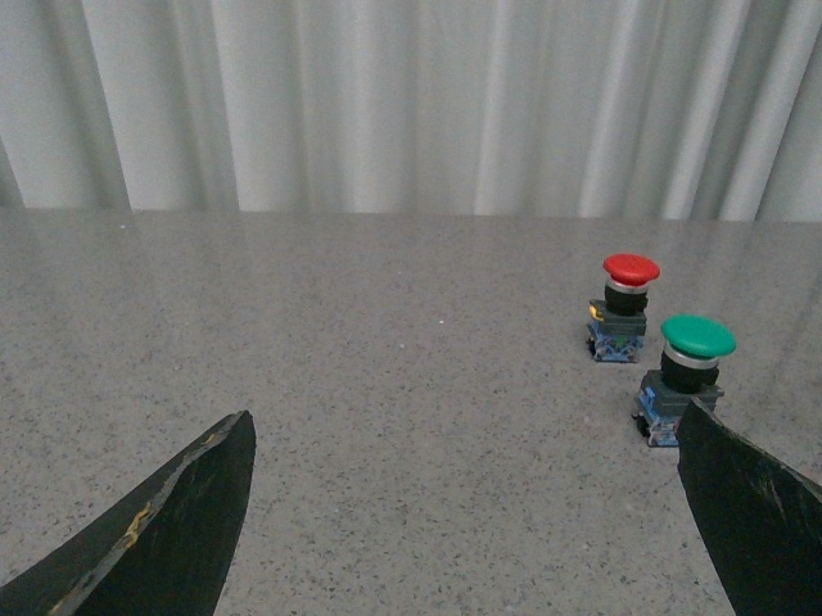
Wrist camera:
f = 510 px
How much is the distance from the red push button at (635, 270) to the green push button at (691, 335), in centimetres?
8.4 cm
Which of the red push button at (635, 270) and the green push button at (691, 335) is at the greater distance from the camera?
The red push button
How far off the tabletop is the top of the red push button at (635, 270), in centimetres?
7.8 cm
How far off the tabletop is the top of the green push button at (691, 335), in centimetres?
7.5 cm
